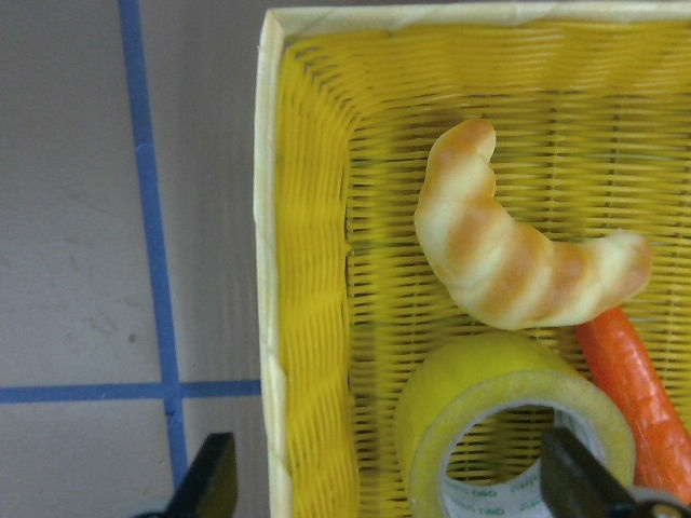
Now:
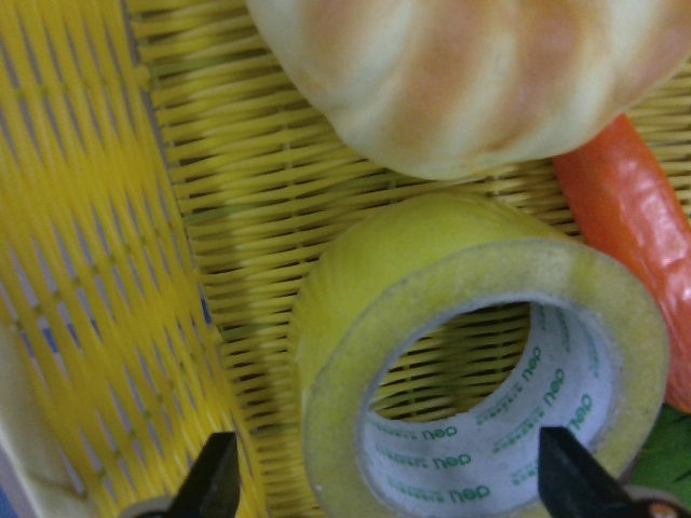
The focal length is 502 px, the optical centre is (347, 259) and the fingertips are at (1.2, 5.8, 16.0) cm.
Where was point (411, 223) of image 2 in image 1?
[484, 350]
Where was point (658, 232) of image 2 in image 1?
[635, 377]
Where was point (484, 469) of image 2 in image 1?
out of view
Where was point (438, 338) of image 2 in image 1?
[490, 426]
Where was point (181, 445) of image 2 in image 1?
[328, 466]
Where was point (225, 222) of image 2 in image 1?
[372, 332]
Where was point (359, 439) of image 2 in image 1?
[441, 475]
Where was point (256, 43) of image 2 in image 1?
[410, 240]
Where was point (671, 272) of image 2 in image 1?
[643, 404]
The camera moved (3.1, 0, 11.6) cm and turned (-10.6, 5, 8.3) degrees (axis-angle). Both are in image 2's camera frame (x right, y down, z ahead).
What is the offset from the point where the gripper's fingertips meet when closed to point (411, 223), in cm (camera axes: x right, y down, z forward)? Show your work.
In image 1: (484, 350)
Lens distortion: small
Without the rotation = (484, 350) rotated by (10.6, -5, -8.3) degrees = (441, 239)
Shift in x = 441 - 411 = 30 px
Pixels from centre = 441 - 347 = 94 px
Depth = (focal length · move right - pixels from centre · move ahead) / shift = (502 · 3.1 - 94 · 11.6) / 30 = (1556.2 - 1090.4) / 30 = 465.8 / 30 = 15.5 cm
Right of the camera = (x - centre x) · depth / focal length = (411 - 347) · 15.5 / 502 = 2.0 cm
Down from the camera = (y - centre y) · depth / focal length = (223 - 259) · 15.5 / 502 = -1.1 cm
From the fingertips = (right, down, depth) - fingertips = (2.0, -1.1, 15.5) - (1.2, 5.8, 16.0) = (0.8, -6.9, -0.5) cm
Between the fingers? no
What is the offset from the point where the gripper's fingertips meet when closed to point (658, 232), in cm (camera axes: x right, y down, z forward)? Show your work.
In image 1: (635, 377)
Lens distortion: small
Without the rotation = (635, 377) rotated by (10.6, -5, -8.3) degrees = (581, 242)
Shift in x = 581 - 658 = -77 px
Pixels from centre = 581 - 347 = 234 px
Depth = (focal length · move right - pixels from centre · move ahead) / shift = (502 · 3.1 - 234 · 11.6) / (-77) = (1556.2 - 2714.4) / (-77) = -1158.2 / (-77) = 15.0 cm
Right of the camera = (x - centre x) · depth / focal length = (658 - 347) · 15.0 / 502 = 9.3 cm
Down from the camera = (y - centre y) · depth / focal length = (232 - 259) · 15.0 / 502 = -0.8 cm
From the fingertips = (right, down, depth) - fingertips = (9.3, -0.8, 15.0) - (1.2, 5.8, 16.0) = (8.1, -6.6, -1.0) cm
Between the fingers? no
